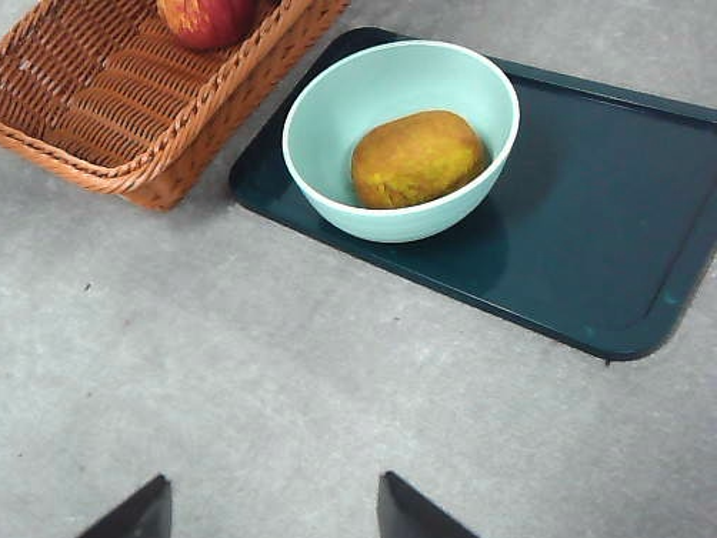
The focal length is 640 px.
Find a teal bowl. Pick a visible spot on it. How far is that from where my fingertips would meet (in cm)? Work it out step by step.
Where the fingertips would meet: pixel (276, 494), depth ≈ 12.3 cm
Teal bowl: pixel (399, 67), depth ≈ 37.0 cm
Forward = object depth - fingertip depth = 37.0 - 12.3 = 24.7 cm
Right of the fingertips ≈ 7.2 cm
Down from the fingertips ≈ -18.6 cm
Total distance = sqrt(forward^2 + right^2 + down^2) = sqrt(24.7^2 + 7.2^2 + (-18.6)^2) = 31.7 cm
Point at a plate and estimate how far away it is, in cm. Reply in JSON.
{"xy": [617, 213], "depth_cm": 34.2}
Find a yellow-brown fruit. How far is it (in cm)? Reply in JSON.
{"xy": [417, 159], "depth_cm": 33.6}
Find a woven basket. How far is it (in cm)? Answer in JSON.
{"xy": [89, 102], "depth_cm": 48.7}
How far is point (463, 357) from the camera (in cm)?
33.0
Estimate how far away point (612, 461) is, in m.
0.29
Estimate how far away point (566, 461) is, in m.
0.29
